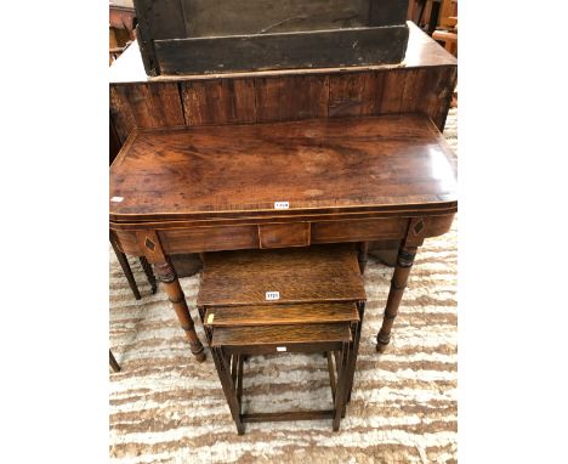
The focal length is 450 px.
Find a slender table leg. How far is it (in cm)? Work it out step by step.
Position in the image: (171, 288)
Opposite edges: (146, 231), (203, 361)
Size in the image = sqrt((203 - 146)**2 + (361 - 231)**2) = 142 px
True size ~ 42.6 cm
Distance = focal length * true size / size in the image = 450 * 42.6 / 142 = 135.0 cm
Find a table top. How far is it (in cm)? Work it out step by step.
Position in the image: (413, 60)
Opposite edges: (109, 74), (452, 55)
Size in the image = sqrt((452 - 109)**2 + (74 - 55)**2) = 344 px
True size ~ 115.8 cm
Distance = focal length * true size / size in the image = 450 * 115.8 / 344 = 151.5 cm
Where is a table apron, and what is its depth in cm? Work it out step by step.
Position in the image: (278, 233)
Opposite edges: (118, 243), (450, 224)
Size in the image = sqrt((450 - 118)**2 + (243 - 224)**2) = 333 px
True size ~ 91.9 cm
Distance = focal length * true size / size in the image = 450 * 91.9 / 333 = 124.2 cm
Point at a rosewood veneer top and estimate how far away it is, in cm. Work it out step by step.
Position in the image: (283, 170)
Opposite edges: (111, 177), (453, 163)
Size in the image = sqrt((453 - 111)**2 + (177 - 163)**2) = 342 px
True size ~ 98.1 cm
Distance = focal length * true size / size in the image = 450 * 98.1 / 342 = 129.1 cm
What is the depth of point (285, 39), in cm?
133.6
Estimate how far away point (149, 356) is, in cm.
177.5
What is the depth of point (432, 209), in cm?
117.5
